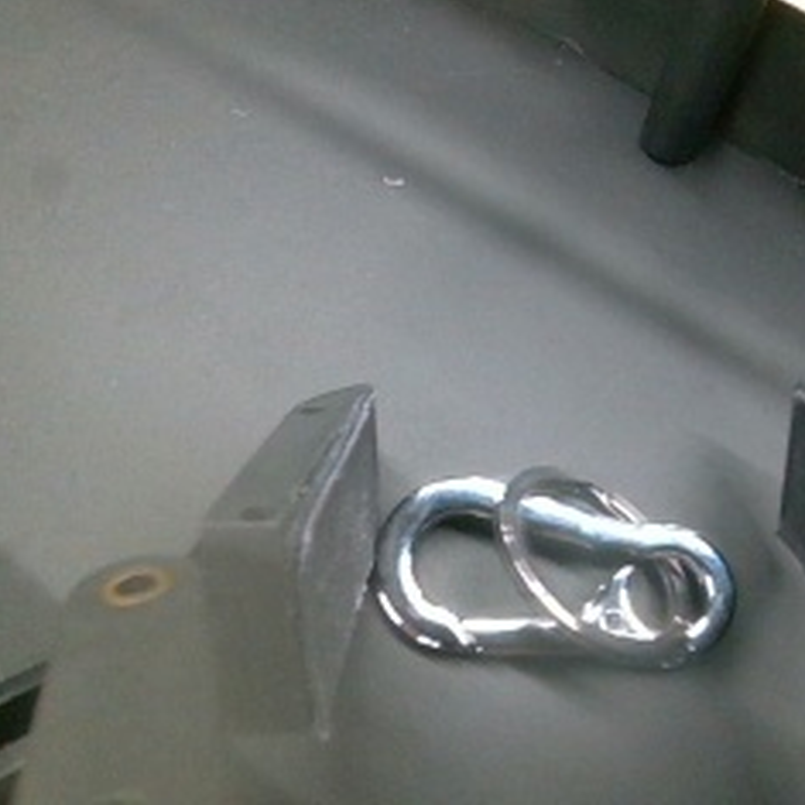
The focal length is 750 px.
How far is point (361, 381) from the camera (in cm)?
11.9
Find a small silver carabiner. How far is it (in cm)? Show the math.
Pixel: (549, 505)
Opposite edges: (550, 654), (561, 472)
Size in pixels = sqrt((561 - 550)**2 + (654 - 472)**2) = 182 px
True size ~ 2.6 cm
Depth = focal length * true size / size in pixels = 750 * 2.6 / 182 = 10.7 cm
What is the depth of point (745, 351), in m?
0.13
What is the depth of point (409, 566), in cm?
10.6
